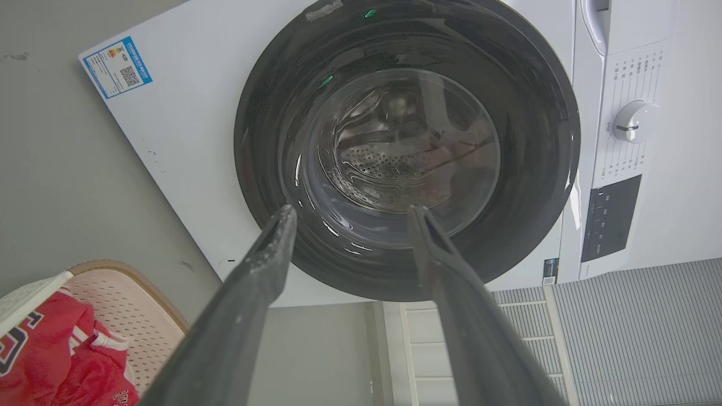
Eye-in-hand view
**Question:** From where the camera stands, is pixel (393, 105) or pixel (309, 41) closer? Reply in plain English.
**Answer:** Pixel (309, 41).

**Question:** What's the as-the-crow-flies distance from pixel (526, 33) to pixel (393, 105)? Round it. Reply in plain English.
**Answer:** Roughly 19 centimeters.

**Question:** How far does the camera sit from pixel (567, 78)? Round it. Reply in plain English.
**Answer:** Around 34 centimeters.

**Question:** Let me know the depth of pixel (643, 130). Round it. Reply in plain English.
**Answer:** Around 44 centimeters.

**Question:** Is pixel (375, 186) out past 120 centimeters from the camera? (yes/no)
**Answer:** no

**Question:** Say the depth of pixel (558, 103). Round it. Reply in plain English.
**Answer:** The depth is 35 centimeters.

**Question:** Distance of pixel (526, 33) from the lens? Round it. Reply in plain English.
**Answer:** 32 centimeters.

